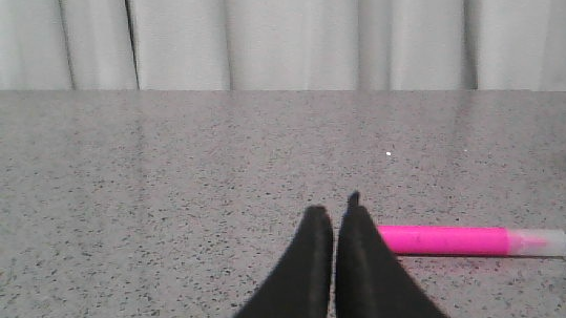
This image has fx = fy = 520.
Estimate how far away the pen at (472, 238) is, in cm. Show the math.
Physical size ≈ 1.5 cm
Edge pixels: (472, 227), (472, 254)
Apparent size = 254 − 227 = 27 px
Depth = focal length × physical size ÷ apparent size = 520 × 1.5 ÷ 27 = 28.9 cm
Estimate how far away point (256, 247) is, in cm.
31.1
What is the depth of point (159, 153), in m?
0.442
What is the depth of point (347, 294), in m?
0.091
